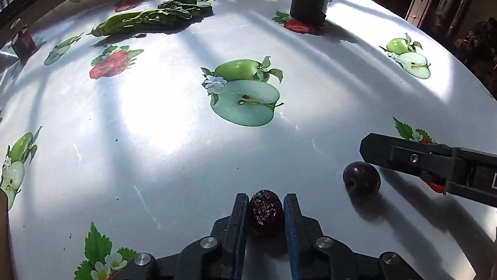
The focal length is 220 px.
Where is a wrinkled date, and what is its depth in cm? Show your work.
Position in the image: (266, 220)
Opposite edges: (265, 189), (268, 237)
Size in pixels = sqrt((268 - 265)^2 + (237 - 189)^2) = 48 px
True size ≈ 2.7 cm
Depth = focal length * true size / size in pixels = 220 * 2.7 / 48 = 12.4 cm
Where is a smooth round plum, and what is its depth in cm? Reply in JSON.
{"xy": [361, 179], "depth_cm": 12.6}
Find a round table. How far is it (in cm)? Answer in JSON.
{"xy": [181, 130], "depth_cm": 15.4}
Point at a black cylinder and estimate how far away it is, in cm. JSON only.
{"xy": [308, 3], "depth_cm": 27.0}
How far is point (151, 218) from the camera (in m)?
0.114
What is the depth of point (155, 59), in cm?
20.5
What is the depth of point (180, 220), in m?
0.116
